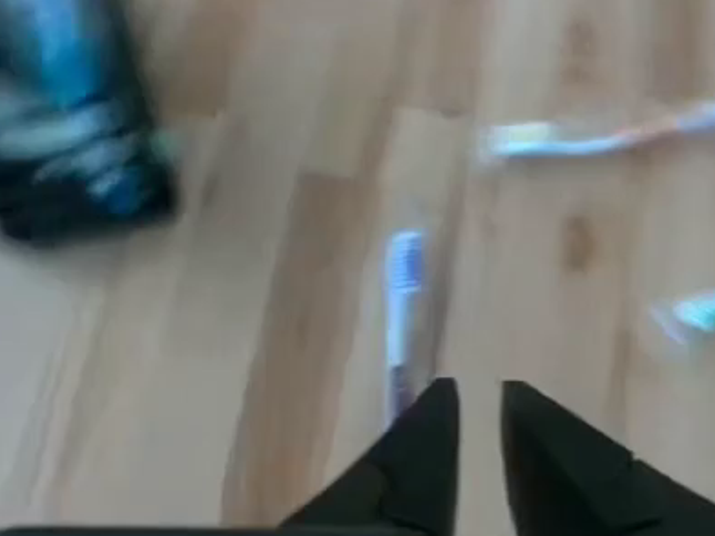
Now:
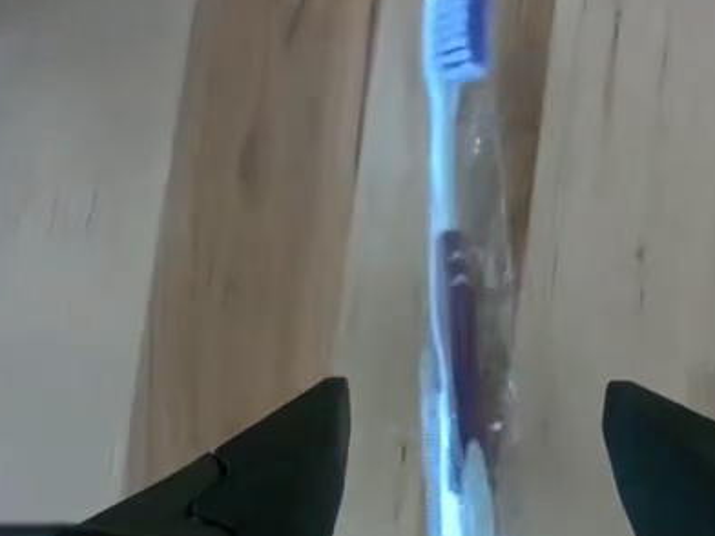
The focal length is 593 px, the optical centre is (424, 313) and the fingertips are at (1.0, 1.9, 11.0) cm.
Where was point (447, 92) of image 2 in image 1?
[399, 298]
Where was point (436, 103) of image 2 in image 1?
[393, 304]
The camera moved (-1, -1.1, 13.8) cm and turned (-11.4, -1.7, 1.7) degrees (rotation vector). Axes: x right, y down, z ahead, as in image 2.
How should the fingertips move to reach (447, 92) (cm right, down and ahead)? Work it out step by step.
Match in image 1: (399, 298)
Lens distortion: small
Corrected for the turn = (399, 298) rotated by (11.4, 1.7, -1.7) degrees = (414, 178)
Shift in y = 178 - 92 = 86 px
Pixels from centre = 178 - 313 = -135 px
Depth = (focal length * move down - pixels from centre * move ahead) / shift = (593 * (-1.1) - (-135) * 13.8) / 86 = (-652.3 - (-1863)) / 86 = 1210.7 / 86 = 14.1 cm
Right of the camera = (x - centre x) * depth / focal length = (447 - 424) * 14.1 / 593 = 0.5 cm
Down from the camera = (y - centre y) * depth / focal length = (92 - 313) * 14.1 / 593 = -5.3 cm
Offset = (right, down, depth) - fingertips = (0.5, -5.3, 14.1) - (1.0, 1.9, 11.0) = (-0.5, -7.2, 3.1) cm
Is that point where the fingertips would close? no
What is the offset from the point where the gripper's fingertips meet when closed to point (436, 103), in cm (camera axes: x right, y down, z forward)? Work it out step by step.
Match in image 1: (393, 304)
Lens distortion: small
Corrected for the turn = (393, 304) rotated by (11.4, 1.7, -1.7) degrees = (408, 185)
Shift in y = 185 - 103 = 82 px
Pixels from centre = 185 - 313 = -128 px
Depth = (focal length * move down - pixels from centre * move ahead) / shift = (593 * (-1.1) - (-128) * 13.8) / 82 = (-652.3 - (-1766.4)) / 82 = 1114.1 / 82 = 13.6 cm
Right of the camera = (x - centre x) * depth / focal length = (436 - 424) * 13.6 / 593 = 0.3 cm
Down from the camera = (y - centre y) * depth / focal length = (103 - 313) * 13.6 / 593 = -4.8 cm
Offset = (right, down, depth) - fingertips = (0.3, -4.8, 13.6) - (1.0, 1.9, 11.0) = (-0.7, -6.7, 2.6) cm
Is that point where the fingertips would close? no
